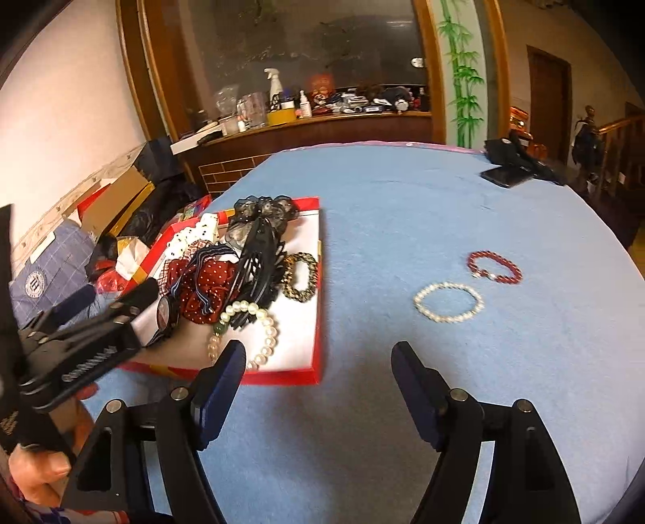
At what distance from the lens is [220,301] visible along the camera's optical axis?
0.230 metres

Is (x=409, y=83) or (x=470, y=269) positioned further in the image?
(x=409, y=83)

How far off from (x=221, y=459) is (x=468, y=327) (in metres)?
0.232

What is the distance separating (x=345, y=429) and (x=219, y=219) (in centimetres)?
35.2

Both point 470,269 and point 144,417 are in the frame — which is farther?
point 470,269

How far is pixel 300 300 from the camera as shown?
0.240 m

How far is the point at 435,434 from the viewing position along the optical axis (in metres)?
0.061

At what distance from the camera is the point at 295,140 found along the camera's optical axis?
2.700 feet

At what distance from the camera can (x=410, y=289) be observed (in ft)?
0.770

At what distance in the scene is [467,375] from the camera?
0.157m

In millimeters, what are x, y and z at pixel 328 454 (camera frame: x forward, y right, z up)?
(138, 7, -120)

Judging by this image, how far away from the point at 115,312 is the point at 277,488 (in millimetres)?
152

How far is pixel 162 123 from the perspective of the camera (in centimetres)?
106.3

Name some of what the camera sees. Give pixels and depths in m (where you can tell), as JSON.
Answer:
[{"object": "blue cloth", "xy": [403, 201], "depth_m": 0.363}, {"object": "red bead bracelet", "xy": [494, 267]}, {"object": "black phone stand", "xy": [512, 165], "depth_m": 0.431}, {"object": "white pearl bracelet", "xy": [449, 301]}, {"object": "gold-black bracelet", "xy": [300, 276]}]

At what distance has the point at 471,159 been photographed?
49.1 centimetres

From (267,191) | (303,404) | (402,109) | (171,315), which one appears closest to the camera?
(303,404)

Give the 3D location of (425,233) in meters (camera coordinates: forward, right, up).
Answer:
(0.295, 0.139, 0.057)

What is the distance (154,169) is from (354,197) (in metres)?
1.223
